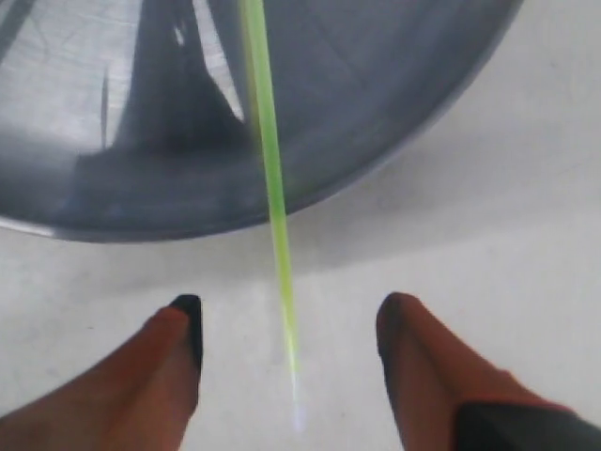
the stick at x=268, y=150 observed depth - 15.8 cm
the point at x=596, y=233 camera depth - 20.2 cm
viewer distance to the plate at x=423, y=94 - 15.9 cm
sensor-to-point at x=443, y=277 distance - 19.1 cm
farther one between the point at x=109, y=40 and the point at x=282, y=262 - the point at x=282, y=262
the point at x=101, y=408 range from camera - 6.7 cm
